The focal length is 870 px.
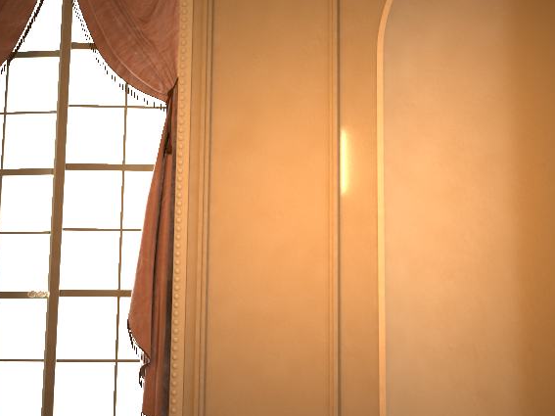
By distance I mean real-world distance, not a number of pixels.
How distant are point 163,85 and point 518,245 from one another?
5.95ft

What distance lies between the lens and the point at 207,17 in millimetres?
4120

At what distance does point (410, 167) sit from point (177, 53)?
1.30m

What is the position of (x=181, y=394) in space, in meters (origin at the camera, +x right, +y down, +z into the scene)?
(-0.43, 0.83, 3.89)

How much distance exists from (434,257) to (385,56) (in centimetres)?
88

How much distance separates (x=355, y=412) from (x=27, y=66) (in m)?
2.49

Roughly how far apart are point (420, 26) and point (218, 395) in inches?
72.4

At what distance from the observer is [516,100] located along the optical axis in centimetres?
369

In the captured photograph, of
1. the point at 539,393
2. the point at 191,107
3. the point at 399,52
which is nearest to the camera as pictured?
the point at 539,393

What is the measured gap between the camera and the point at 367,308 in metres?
3.52

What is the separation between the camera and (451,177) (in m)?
3.71

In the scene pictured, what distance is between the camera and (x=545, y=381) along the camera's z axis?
3.45m

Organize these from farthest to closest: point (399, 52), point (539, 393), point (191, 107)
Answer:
point (191, 107)
point (399, 52)
point (539, 393)

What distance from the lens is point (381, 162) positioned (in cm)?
357

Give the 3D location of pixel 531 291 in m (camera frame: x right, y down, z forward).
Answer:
(1.05, 0.34, 3.54)

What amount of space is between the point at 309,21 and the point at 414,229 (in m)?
1.06

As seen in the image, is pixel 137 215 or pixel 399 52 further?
pixel 137 215

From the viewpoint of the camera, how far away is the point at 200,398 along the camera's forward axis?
384cm

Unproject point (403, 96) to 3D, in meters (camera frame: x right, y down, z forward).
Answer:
(0.54, -0.48, 3.70)

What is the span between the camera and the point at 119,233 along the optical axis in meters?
4.29

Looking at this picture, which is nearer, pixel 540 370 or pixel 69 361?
pixel 540 370

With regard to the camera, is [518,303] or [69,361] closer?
[518,303]

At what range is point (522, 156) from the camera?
12.0ft
